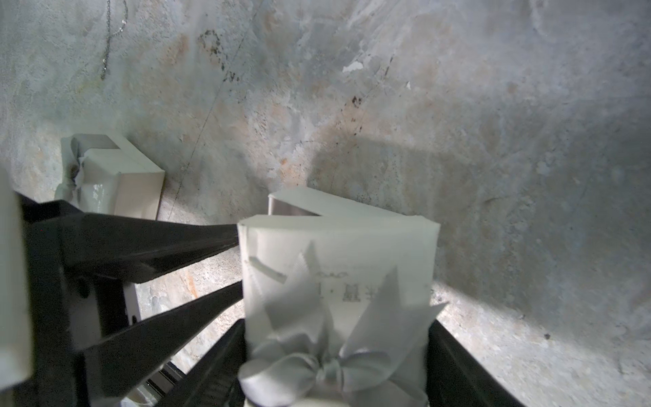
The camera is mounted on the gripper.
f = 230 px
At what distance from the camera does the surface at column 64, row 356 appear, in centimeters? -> 7.9 centimeters
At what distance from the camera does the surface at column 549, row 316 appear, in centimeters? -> 10.7 centimeters
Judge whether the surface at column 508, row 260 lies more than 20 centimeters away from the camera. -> nope
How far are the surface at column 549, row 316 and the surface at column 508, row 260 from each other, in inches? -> 1.2 inches
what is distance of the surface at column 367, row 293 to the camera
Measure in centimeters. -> 7.1 centimeters
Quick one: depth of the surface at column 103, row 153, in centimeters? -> 17.2 centimeters
